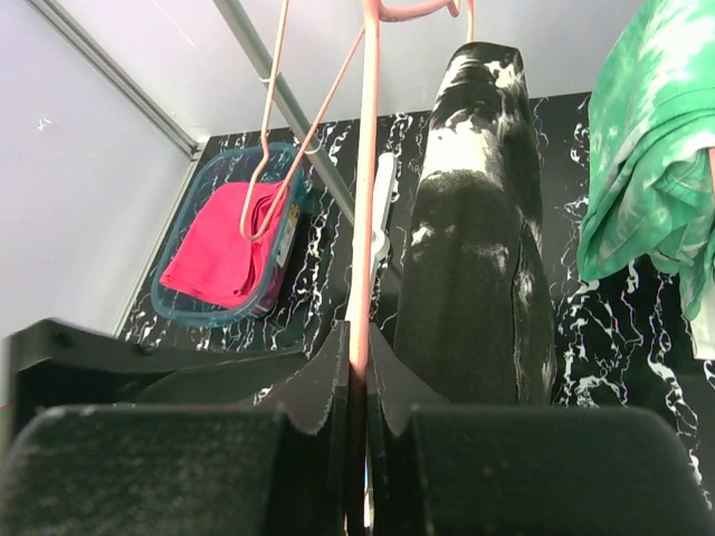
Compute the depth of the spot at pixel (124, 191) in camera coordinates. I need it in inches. 38.4 in or so.
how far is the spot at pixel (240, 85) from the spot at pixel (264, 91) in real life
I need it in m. 0.050 m
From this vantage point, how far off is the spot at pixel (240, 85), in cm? 90.1 cm from the camera.
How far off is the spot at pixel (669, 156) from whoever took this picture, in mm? Close to 292 mm.
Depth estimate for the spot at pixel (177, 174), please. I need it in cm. 110.3 cm from the camera.
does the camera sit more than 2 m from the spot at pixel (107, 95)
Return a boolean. False
